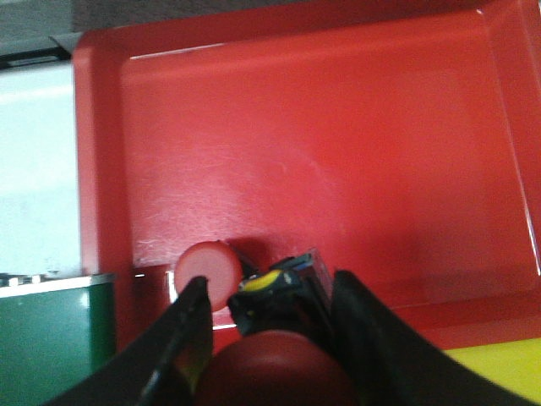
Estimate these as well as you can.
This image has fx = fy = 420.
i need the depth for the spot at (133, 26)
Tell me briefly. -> 30.0 cm from the camera.
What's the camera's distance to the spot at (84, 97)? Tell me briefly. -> Close to 30.1 cm.
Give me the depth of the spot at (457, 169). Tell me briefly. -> Roughly 30.1 cm from the viewpoint.
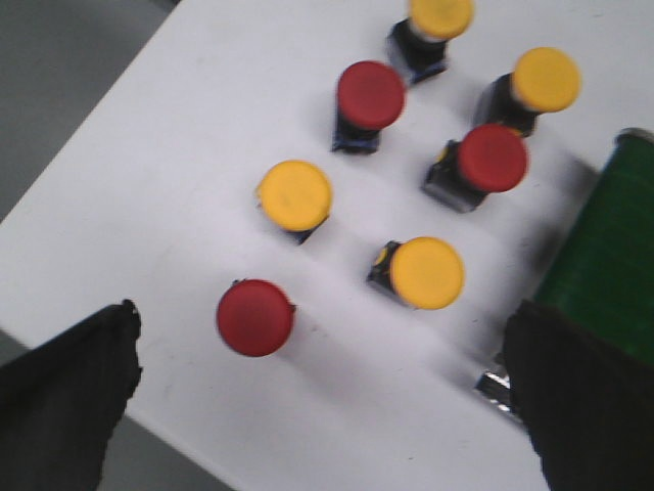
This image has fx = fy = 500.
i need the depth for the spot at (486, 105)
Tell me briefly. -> 33.0 cm from the camera.
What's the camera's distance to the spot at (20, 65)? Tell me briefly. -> Close to 105.7 cm.
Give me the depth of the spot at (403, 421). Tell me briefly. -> Roughly 31.9 cm from the viewpoint.
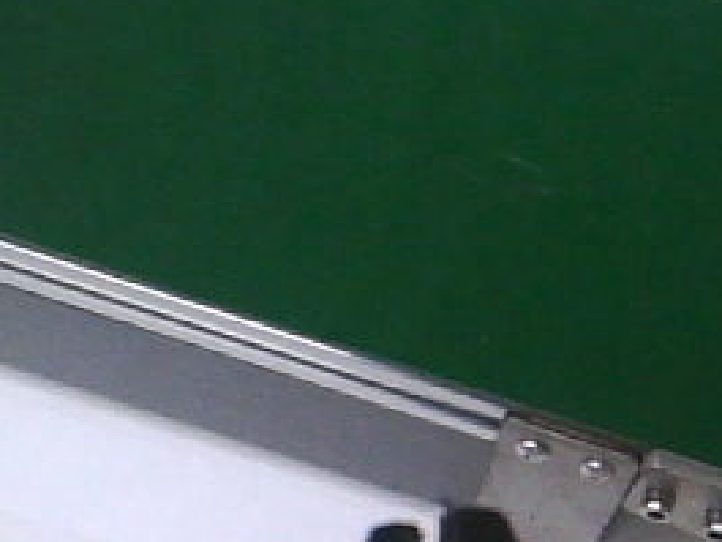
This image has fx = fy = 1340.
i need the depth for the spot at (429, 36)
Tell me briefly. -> 36.4 cm from the camera.
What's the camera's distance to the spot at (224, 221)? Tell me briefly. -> Close to 33.0 cm.
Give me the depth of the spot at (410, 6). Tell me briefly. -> Roughly 36.8 cm from the viewpoint.
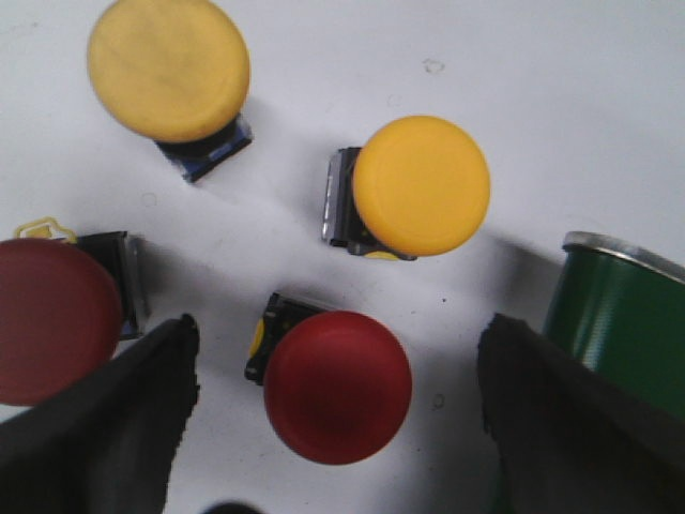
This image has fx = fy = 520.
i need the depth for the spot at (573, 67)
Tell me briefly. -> 23.7 cm from the camera.
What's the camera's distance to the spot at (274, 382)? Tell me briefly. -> Close to 13.2 cm.
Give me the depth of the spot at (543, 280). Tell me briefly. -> Roughly 23.0 cm from the viewpoint.
